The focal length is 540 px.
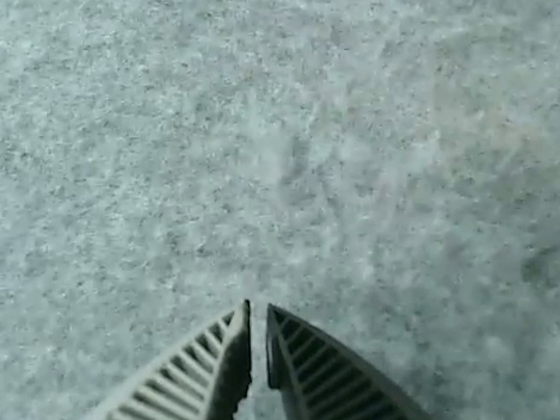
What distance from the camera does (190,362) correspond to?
10.7cm

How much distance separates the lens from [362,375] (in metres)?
0.10

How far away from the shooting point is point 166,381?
0.10 metres

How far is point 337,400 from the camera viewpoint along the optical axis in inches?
3.83

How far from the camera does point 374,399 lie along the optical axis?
0.10 metres

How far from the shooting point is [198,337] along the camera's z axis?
11.8 cm

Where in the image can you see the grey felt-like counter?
(311, 98)

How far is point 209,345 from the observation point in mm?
116
